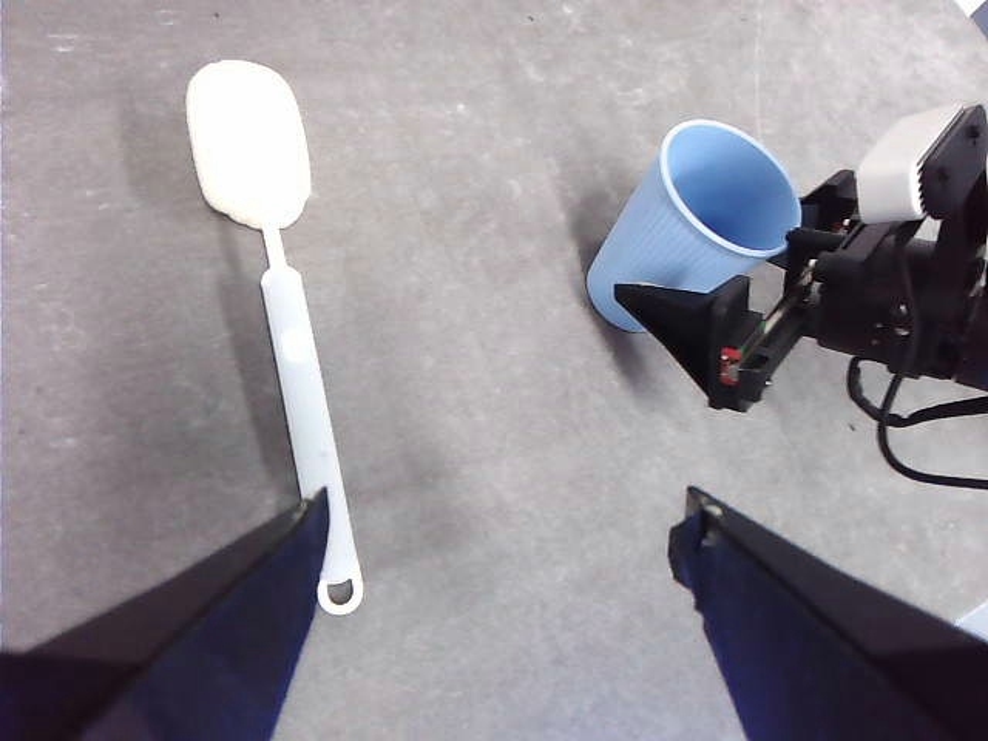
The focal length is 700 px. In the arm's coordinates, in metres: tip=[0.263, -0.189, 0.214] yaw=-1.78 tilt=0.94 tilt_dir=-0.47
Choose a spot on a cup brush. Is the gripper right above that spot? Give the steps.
Cup brush: pixel (303, 400)
Spot straight below the gripper: (347, 669)
Gap right in the image ≈ -0.036 m
Gap up in the image ≈ 0.112 m
Image right, in the arm's axes = (cos(yaw), sin(yaw)) = (cos(-1.78), sin(-1.78)) = (-0.208, -0.978)
Image up, in the arm's axes = (-sin(yaw), cos(yaw)) = (0.978, -0.208)
Move = gap right * image right + gap up * image up = -0.036 * (-0.208, -0.978) + 0.112 * (0.978, -0.208) = (0.117, 0.012) m
Target = tip + move = (0.263, -0.189) + (0.117, 0.012) = (0.380, -0.177) m
Distance to move = sqrt(0.117^2 + 0.012^2) = 0.118 m
Lined up (within 0.02 m)? 0.118 >= 0.02, so no
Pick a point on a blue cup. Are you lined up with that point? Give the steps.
Blue cup: pixel (678, 233)
Spot straight below the gripper: (347, 669)
Gap right in the image ≈ 0.128 m
Gap up in the image ≈ 0.194 m
Image right, in the arm's axes = (cos(yaw), sin(yaw)) = (cos(-1.78), sin(-1.78)) = (-0.208, -0.978)
Image up, in the arm's axes = (-sin(yaw), cos(yaw)) = (0.978, -0.208)
Move = gap right * image right + gap up * image up = 0.128 * (-0.208, -0.978) + 0.194 * (0.978, -0.208) = (0.163, -0.166) m
Target = tip + move = (0.263, -0.189) + (0.163, -0.166) = (0.426, -0.355) m
Distance to move = sqrt(0.163^2 + (-0.166)^2) = 0.233 m
Lined up (within 0.02 m)? 0.233 >= 0.02, so no
